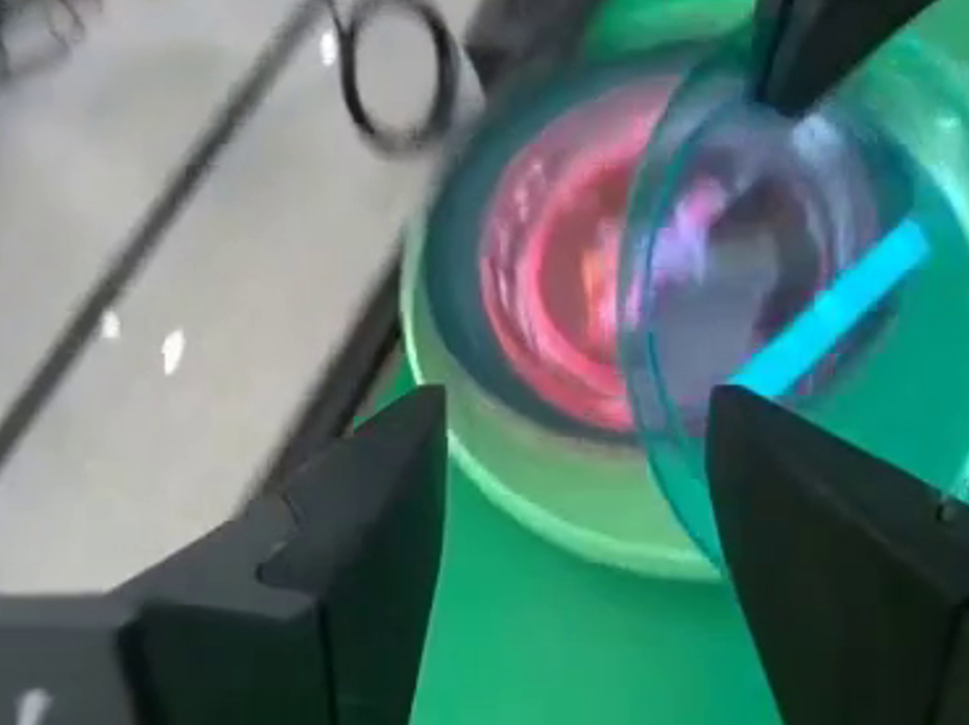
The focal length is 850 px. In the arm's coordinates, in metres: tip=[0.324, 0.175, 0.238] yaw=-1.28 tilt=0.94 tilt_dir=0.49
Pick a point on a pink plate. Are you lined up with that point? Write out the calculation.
Pink plate: at (564, 257)
Where the gripper would land if lowered vertically: (711, 679)
Error right in the image ≈ -0.038 m
Error up in the image ≈ 0.161 m
Image right, in the arm's axes = (cos(yaw), sin(yaw)) = (cos(-1.28), sin(-1.28)) = (0.287, -0.958)
Image up, in the arm's axes = (-sin(yaw), cos(yaw)) = (0.958, 0.287)
Move = error right × image right + error up × image up = -0.038 × (0.287, -0.958) + 0.161 × (0.958, 0.287) = (0.143, 0.083) m
Target = tip + move = (0.324, 0.175) + (0.143, 0.083) = (0.467, 0.258) m
Length of the move = √(0.143² + 0.083²) = 0.165 m
Lined up (within 0.02 m)? 0.165 ≥ 0.02, so no
